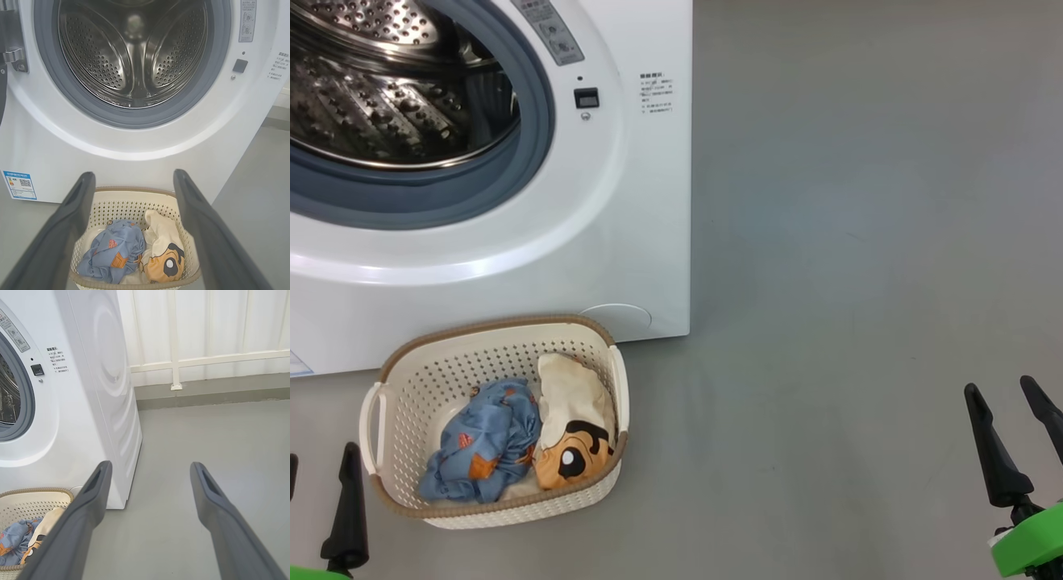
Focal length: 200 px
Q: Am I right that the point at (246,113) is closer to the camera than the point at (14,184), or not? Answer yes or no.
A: Yes.
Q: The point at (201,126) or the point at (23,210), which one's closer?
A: The point at (201,126).
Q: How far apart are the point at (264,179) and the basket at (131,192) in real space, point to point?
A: 62.1 centimeters.
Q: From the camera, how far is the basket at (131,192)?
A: 52.6 centimeters.
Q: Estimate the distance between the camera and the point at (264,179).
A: 84.4 centimeters.
